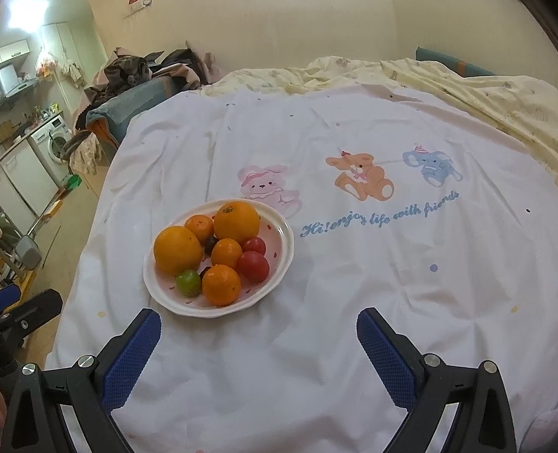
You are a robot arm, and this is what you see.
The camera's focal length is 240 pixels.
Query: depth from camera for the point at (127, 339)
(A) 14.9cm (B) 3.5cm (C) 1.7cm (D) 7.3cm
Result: D
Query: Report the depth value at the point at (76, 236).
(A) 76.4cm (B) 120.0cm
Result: B
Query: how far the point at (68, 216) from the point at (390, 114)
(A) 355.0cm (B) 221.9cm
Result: B
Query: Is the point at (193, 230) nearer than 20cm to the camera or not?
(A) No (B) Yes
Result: A
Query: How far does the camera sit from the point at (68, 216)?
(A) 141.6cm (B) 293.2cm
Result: A
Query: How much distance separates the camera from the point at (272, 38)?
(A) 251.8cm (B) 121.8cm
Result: B
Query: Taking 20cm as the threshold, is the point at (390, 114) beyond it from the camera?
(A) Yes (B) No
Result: A
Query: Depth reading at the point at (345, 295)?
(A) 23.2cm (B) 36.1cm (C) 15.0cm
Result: A
